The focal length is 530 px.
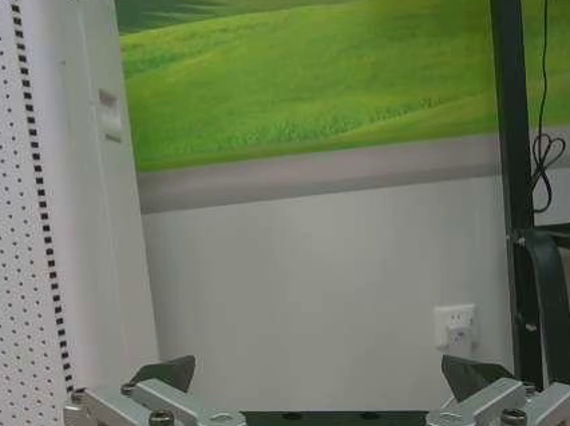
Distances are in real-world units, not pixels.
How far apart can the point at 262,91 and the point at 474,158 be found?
0.448 metres

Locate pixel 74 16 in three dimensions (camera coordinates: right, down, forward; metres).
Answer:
(-0.277, -0.259, 0.713)

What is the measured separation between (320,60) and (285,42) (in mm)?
79

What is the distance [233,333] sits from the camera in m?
1.109

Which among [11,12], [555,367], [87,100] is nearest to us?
[11,12]

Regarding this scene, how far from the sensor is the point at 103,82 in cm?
80.0

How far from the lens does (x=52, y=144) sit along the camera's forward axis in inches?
24.93

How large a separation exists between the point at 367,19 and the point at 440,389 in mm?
776

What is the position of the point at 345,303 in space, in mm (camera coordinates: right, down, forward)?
(128, 191, 1093)

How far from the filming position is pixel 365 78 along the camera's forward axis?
107.2 centimetres

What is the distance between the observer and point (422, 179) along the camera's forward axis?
1.073 m

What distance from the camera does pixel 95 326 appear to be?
2.174ft

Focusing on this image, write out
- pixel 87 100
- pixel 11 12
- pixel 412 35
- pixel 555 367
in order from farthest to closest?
pixel 412 35 → pixel 555 367 → pixel 87 100 → pixel 11 12

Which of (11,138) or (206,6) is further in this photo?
(206,6)

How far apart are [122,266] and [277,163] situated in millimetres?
421

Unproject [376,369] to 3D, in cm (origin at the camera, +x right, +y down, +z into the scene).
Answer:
(19.4, 33.2, 109.5)

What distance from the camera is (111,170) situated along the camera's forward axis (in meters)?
0.786

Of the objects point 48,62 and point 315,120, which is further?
point 315,120

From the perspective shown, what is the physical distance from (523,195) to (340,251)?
1.196 feet

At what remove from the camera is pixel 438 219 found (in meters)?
1.075

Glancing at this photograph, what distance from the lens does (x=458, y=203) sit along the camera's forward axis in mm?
1071

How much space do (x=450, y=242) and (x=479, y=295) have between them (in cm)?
12.8

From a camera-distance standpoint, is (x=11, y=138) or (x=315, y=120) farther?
(x=315, y=120)
